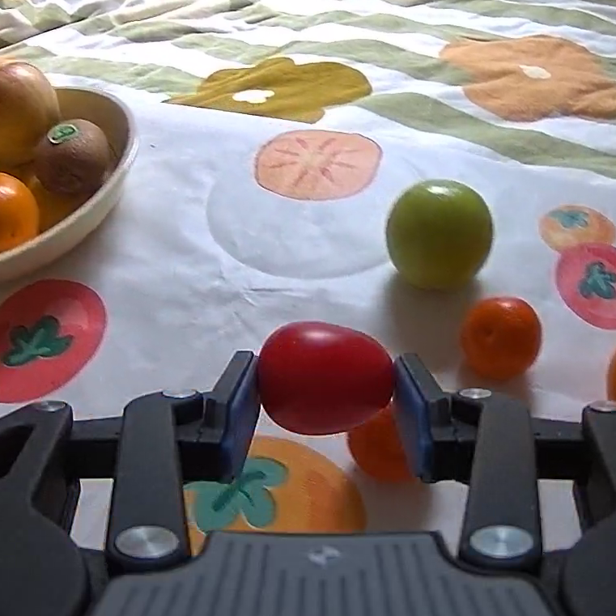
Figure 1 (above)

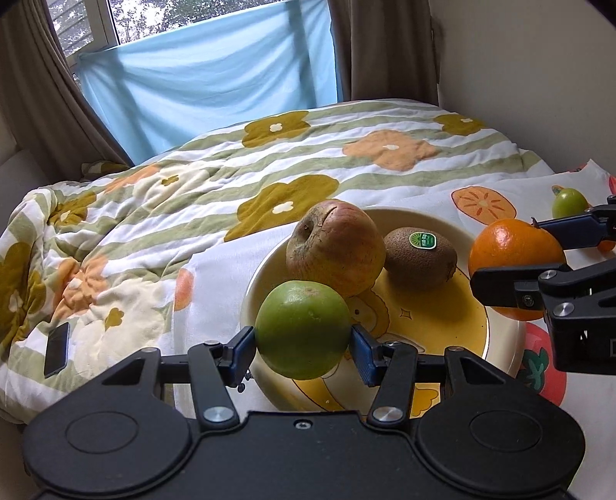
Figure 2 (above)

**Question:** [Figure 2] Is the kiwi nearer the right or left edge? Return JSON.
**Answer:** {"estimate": "right"}

